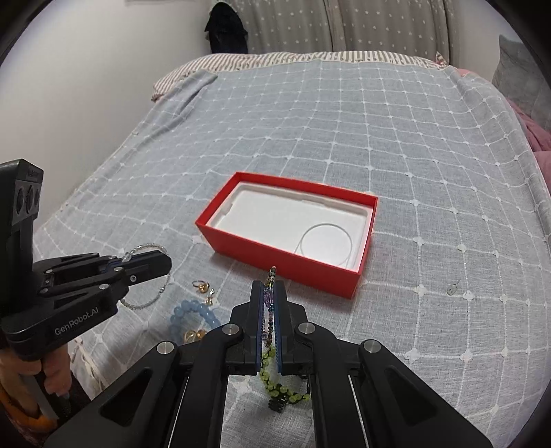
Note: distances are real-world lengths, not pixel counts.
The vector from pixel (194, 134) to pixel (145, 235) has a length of 39.4 cm.
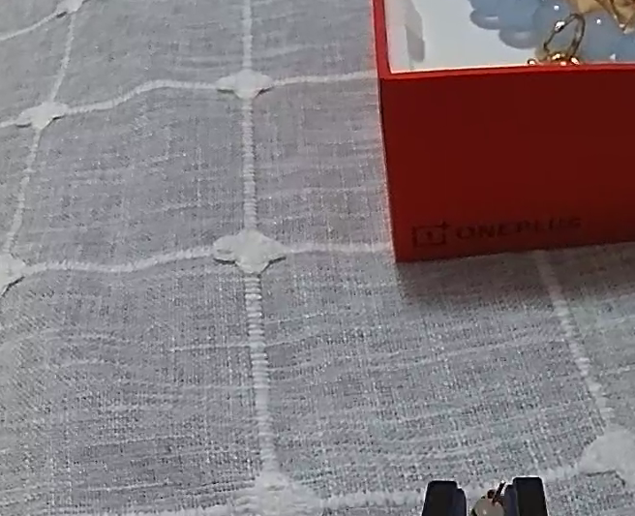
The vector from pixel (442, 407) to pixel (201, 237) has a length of 7.7 cm.
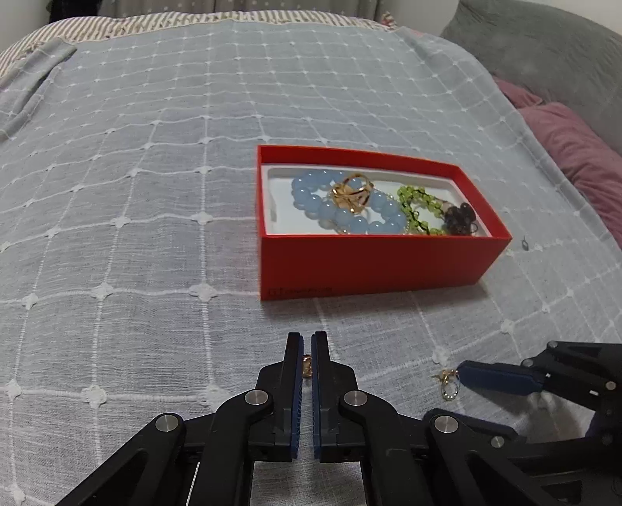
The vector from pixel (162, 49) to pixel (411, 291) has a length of 77.6 cm.
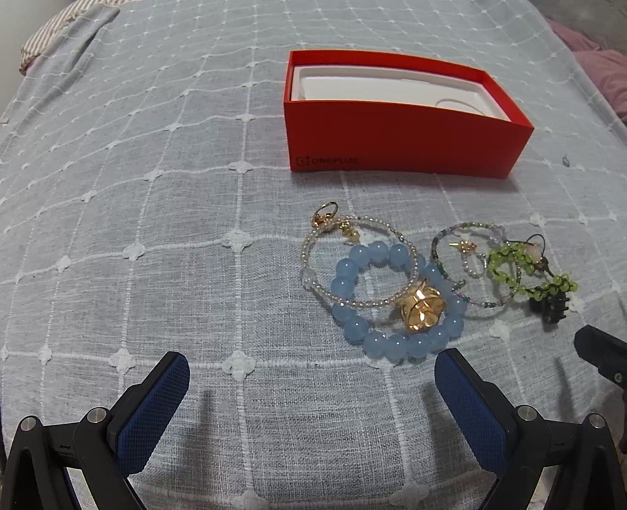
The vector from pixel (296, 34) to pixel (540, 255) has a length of 46.4 cm.
